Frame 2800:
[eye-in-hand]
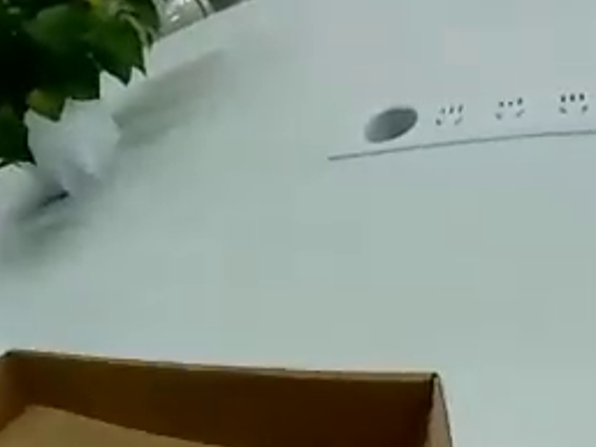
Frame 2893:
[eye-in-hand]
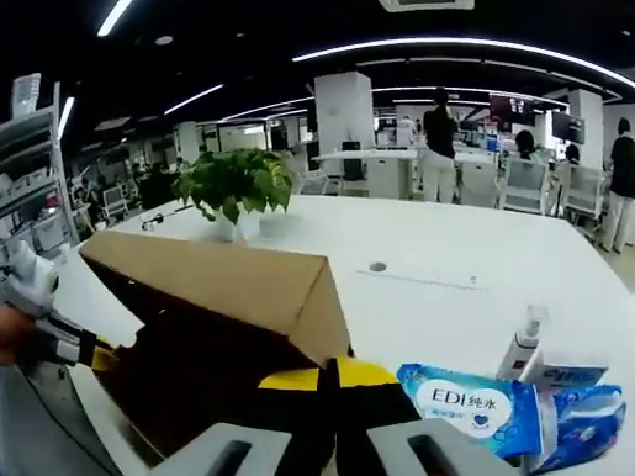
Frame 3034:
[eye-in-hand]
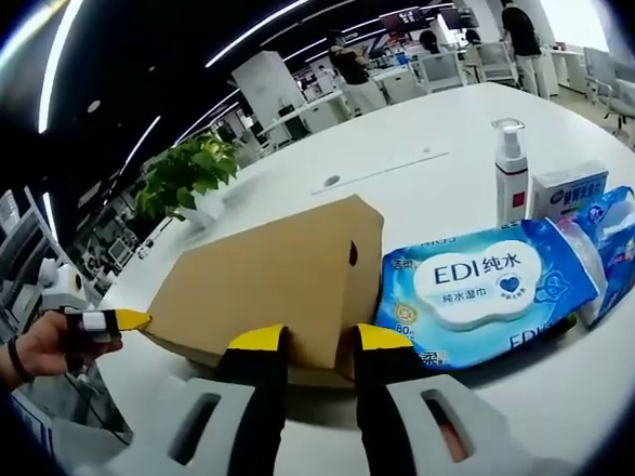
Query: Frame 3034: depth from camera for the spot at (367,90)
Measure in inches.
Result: Close to 83.9 in.
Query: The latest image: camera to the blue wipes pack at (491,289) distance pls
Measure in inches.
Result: I'd say 4.8 in.
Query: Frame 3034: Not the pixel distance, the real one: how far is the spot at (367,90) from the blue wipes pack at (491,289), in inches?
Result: About 104.8 in, straight-line.
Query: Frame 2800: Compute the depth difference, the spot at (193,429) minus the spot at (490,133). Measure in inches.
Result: That's about -4.1 in.
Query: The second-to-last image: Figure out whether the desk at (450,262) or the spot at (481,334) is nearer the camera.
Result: The spot at (481,334) is closer.
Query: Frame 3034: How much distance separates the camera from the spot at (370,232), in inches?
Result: That's 7.1 in.
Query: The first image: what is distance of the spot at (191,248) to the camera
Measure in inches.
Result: Around 15.1 in.
